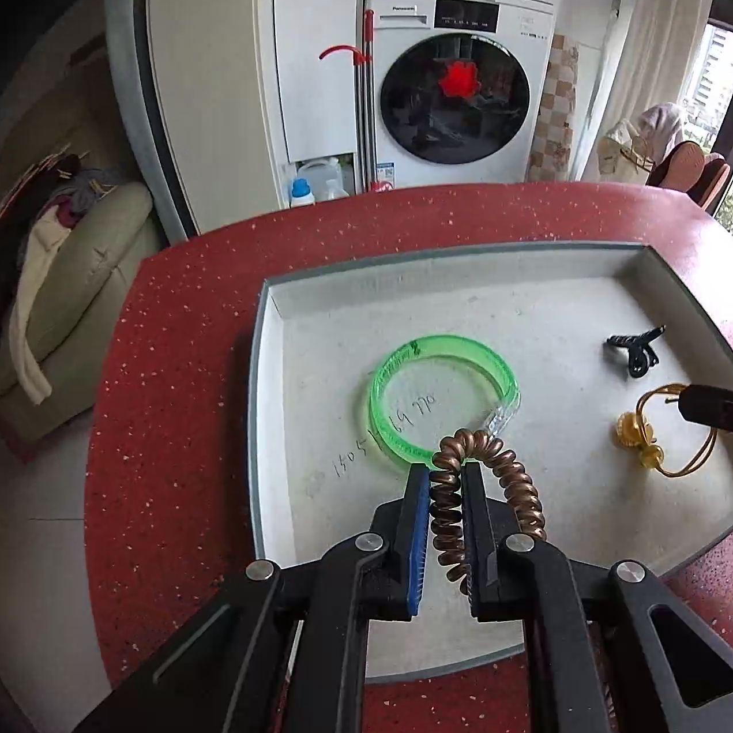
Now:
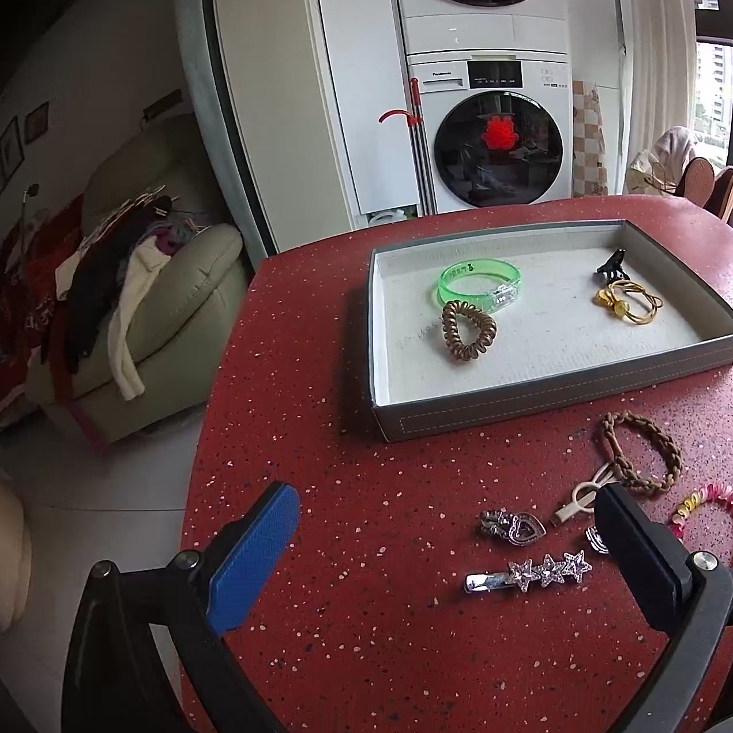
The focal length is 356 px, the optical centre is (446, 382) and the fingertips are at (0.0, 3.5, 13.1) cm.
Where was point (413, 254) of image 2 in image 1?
[329, 284]
